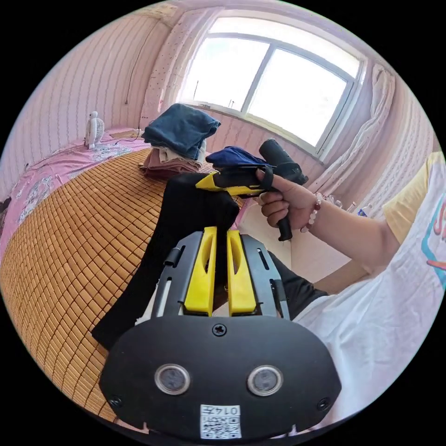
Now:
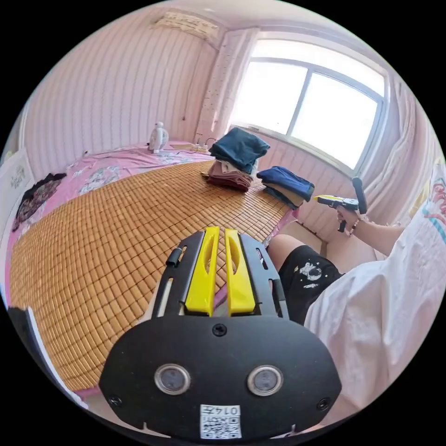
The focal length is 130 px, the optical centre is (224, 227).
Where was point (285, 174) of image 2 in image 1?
[240, 156]
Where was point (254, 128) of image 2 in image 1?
[205, 106]
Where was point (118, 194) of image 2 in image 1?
[48, 215]
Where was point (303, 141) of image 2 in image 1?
[260, 118]
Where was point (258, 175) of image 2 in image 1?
[207, 160]
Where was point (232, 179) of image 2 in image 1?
[174, 168]
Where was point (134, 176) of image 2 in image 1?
[63, 186]
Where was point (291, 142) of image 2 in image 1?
[247, 119]
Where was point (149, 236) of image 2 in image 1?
[79, 272]
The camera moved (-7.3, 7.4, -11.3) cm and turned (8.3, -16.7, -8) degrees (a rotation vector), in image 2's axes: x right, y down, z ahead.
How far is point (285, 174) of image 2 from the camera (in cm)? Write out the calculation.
In image 1: (240, 156)
Lens distortion: too large to triangulate
Depth ≈ 76.3 cm
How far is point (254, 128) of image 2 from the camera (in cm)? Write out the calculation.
In image 1: (205, 106)
Lens distortion: too large to triangulate
Depth ≈ 144.5 cm
